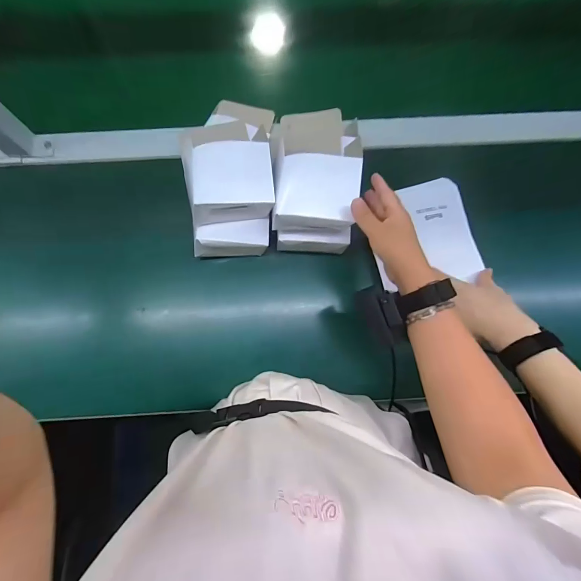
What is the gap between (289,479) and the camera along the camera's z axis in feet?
0.724

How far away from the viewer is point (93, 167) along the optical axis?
615 mm

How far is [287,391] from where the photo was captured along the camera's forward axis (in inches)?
14.80

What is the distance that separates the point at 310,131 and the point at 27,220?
0.494 meters

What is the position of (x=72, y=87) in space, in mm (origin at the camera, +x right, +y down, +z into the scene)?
(-409, -379, 578)

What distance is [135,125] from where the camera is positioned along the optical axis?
0.682 m

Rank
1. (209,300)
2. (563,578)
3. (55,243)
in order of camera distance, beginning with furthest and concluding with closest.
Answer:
(209,300) → (55,243) → (563,578)

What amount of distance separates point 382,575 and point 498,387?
24.6 cm

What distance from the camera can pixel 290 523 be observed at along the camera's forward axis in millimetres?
187

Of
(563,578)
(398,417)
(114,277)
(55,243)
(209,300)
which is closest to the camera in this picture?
(563,578)

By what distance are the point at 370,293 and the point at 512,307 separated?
0.199m

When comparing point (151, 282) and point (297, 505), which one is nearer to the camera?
point (297, 505)

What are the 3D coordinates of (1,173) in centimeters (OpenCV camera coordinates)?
(-45.7, -18.4, 47.8)

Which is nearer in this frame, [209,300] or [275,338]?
[275,338]

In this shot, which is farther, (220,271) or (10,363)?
(220,271)

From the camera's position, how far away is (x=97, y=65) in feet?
1.995

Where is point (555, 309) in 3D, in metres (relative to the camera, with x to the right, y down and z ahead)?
(0.568, 0.041, 0.789)

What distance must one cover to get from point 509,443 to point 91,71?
2.804ft

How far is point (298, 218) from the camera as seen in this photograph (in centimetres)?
42.8

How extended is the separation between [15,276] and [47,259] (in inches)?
2.51

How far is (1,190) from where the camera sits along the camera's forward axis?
18.81 inches

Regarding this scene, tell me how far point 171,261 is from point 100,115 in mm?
329

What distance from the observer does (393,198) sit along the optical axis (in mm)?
416
